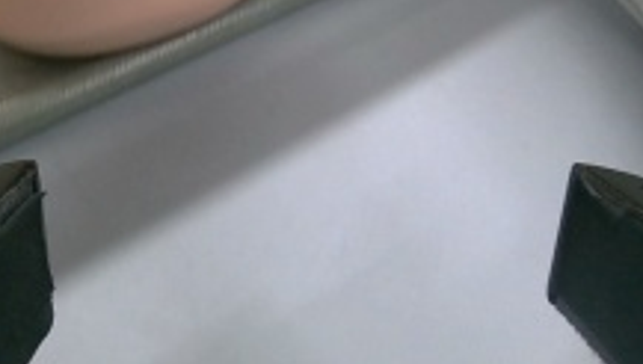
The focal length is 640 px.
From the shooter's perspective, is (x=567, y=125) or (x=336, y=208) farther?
(x=567, y=125)

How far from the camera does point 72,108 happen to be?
0.171 meters

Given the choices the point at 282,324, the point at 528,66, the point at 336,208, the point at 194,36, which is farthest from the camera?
the point at 528,66

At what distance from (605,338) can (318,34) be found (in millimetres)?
142

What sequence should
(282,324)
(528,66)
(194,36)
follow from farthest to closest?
(528,66), (194,36), (282,324)

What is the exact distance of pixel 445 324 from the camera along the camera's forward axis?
153mm

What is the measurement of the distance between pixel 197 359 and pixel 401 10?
137 mm

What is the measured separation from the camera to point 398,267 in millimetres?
160

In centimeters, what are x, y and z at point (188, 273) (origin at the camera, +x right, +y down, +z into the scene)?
(-3.2, 2.2, 15.0)

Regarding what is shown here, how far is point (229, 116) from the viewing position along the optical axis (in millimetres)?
181

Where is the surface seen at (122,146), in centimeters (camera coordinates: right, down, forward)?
(-5.4, -1.0, 16.9)

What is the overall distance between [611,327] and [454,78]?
127mm

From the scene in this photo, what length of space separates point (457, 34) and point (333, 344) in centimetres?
11.8

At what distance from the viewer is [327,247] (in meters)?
0.160

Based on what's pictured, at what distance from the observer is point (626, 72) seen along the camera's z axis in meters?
0.216

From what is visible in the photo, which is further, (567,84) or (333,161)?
(567,84)

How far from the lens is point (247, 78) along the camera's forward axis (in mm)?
191

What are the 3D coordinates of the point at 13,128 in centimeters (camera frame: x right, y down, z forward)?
(-8.1, -1.4, 16.2)

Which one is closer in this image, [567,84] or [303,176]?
[303,176]

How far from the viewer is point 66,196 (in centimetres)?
15.7

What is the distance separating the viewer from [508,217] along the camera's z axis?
17.4 cm

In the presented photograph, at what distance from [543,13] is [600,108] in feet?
0.143

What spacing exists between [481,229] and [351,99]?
0.176 feet
